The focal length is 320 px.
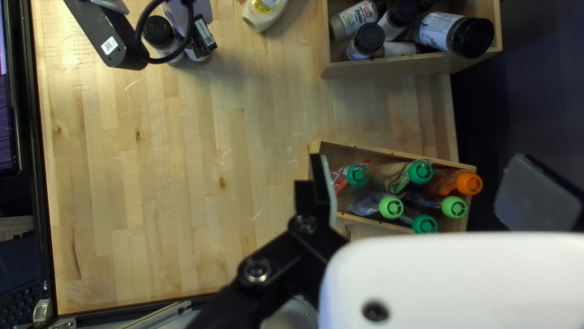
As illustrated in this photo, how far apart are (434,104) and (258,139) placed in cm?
35.2

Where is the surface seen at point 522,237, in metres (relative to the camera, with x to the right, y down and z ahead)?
(0.066, 0.022, 0.090)

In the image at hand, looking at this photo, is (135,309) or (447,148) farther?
(447,148)

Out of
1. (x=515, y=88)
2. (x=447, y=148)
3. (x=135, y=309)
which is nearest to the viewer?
(x=135, y=309)

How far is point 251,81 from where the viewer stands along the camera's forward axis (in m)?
0.60

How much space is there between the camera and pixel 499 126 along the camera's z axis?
0.72m

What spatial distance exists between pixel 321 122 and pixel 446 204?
10.15 inches

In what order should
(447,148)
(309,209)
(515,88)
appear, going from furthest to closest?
(515,88)
(447,148)
(309,209)

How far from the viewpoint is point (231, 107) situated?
0.59 metres

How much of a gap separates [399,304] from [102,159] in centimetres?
61.4

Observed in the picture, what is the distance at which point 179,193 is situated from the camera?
0.58 metres

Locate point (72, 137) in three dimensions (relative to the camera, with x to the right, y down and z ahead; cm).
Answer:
(-38.0, -3.9, 56.9)

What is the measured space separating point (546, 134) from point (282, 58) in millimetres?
527

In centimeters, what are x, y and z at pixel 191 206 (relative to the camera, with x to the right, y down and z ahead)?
(-17.3, 8.5, 58.4)

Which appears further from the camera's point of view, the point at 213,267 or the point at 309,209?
the point at 213,267

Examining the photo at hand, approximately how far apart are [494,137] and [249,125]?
1.851 feet

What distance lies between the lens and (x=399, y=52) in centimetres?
57.0

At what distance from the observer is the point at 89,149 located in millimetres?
571

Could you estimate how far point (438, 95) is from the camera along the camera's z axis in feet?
2.06

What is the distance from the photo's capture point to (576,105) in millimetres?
556

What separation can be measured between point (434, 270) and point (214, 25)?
60.9 centimetres

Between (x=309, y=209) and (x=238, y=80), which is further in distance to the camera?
(x=238, y=80)

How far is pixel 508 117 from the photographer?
0.69 m
